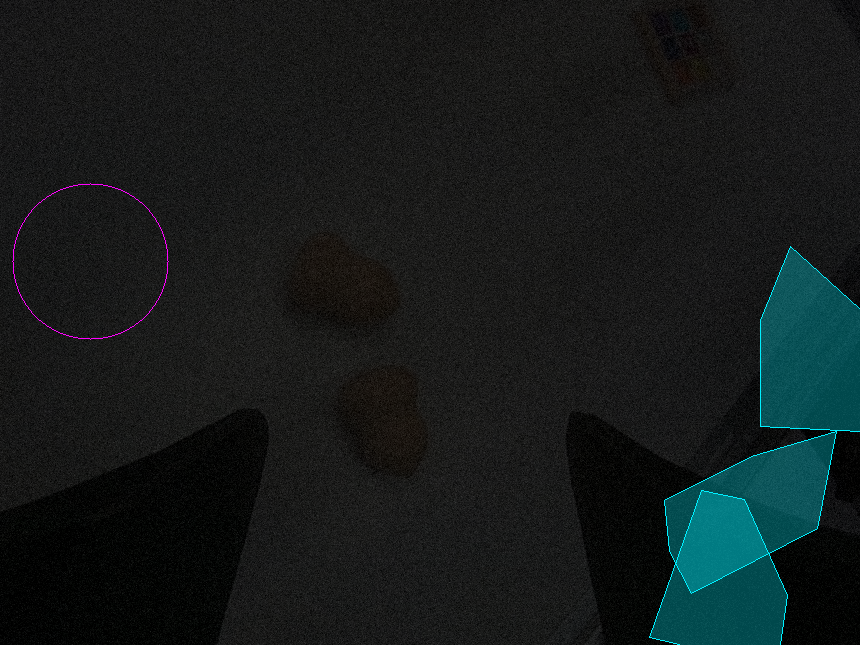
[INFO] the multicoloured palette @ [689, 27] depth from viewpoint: 42.7 centimeters.
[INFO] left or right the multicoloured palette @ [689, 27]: Right.
